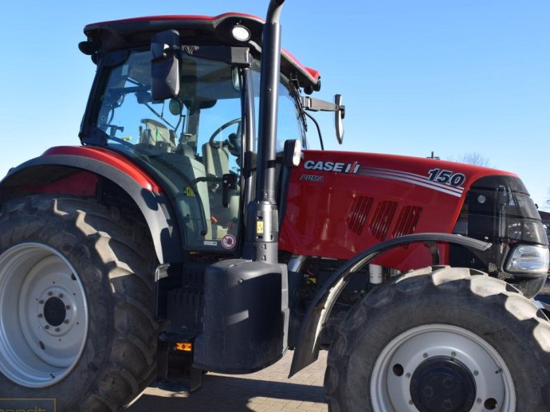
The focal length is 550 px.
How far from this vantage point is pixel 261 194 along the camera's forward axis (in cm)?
352

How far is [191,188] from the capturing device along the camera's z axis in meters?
3.90

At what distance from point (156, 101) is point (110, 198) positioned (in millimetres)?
827

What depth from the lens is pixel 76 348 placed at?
12.8 ft

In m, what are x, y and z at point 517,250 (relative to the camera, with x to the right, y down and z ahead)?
(1.52, 0.28, 3.45)

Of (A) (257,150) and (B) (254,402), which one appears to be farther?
(B) (254,402)

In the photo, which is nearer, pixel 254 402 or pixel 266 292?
pixel 266 292

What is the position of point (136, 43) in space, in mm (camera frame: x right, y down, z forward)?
(-1047, -1231, 4214)

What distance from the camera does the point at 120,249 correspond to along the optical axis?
146 inches

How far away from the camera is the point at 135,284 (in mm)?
3625

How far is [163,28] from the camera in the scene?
13.0 ft

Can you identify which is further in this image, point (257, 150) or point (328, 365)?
point (257, 150)

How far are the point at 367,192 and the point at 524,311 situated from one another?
134 cm

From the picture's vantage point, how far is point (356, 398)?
9.66 feet

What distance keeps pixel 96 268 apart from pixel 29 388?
0.99 metres

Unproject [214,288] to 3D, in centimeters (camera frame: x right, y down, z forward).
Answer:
(-37, 49, 331)

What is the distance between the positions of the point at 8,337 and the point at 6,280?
1.38 feet

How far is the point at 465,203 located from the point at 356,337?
126 centimetres

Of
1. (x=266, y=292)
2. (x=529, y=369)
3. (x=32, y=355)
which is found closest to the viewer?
(x=529, y=369)

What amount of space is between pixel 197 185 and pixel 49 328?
59.2 inches

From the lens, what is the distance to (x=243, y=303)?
10.8 feet

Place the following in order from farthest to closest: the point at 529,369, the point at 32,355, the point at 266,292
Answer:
the point at 32,355 > the point at 266,292 > the point at 529,369

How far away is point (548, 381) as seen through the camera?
8.62 feet
